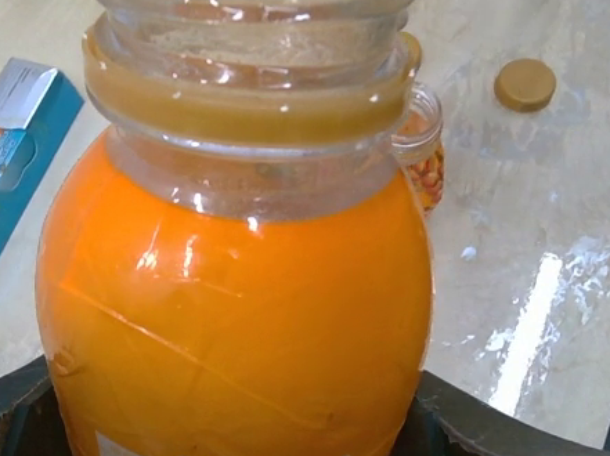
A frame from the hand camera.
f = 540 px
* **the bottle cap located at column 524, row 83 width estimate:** 4.1 centimetres
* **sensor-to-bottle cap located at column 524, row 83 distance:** 38.3 centimetres
